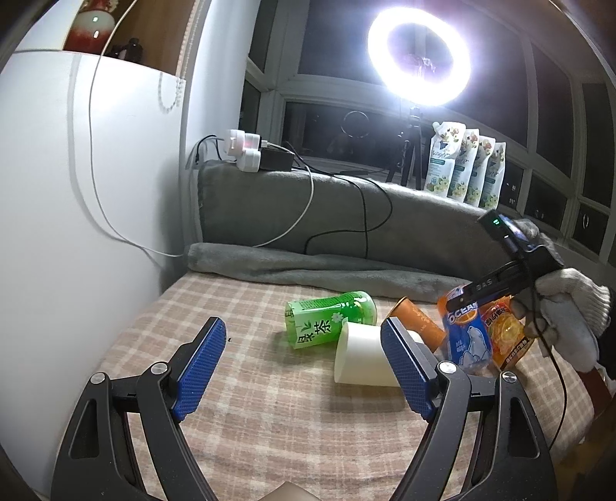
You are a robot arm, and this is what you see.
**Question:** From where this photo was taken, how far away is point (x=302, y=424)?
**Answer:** 7.7 in

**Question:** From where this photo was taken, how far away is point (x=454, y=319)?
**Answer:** 10.7 in

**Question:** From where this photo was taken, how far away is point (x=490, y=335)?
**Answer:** 10.4 in

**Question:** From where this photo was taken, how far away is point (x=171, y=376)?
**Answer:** 2.7 in

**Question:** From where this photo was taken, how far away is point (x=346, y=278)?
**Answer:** 16.7 in

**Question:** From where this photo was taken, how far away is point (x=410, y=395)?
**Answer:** 2.9 in

